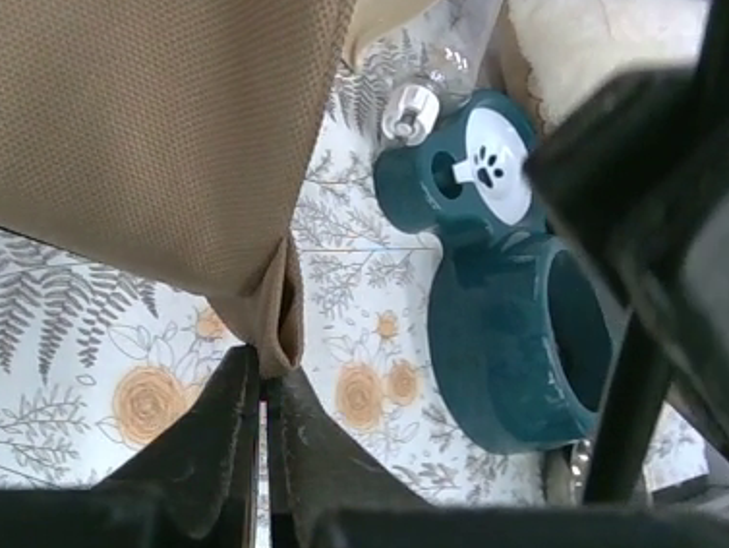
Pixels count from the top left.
- Which is nearer to us in this shot, the point at (637,426) or the tent fabric near (275,326)?
- The point at (637,426)
- Which is nearer to us in this shot, the point at (366,150) or the point at (248,366)?
- The point at (248,366)
- Which is nearer to us in this shot, the point at (20,469) or the point at (20,184)?
- The point at (20,184)
- Which is nearer to us in this shot, the point at (681,82) or the point at (457,115)?
- The point at (681,82)
- How far do you reckon the tent fabric near (275,326) is from the point at (20,469)?
- 9.6 inches
- Measure how far the point at (366,150) and the point at (248,366) are from each other.
- 15.7 inches
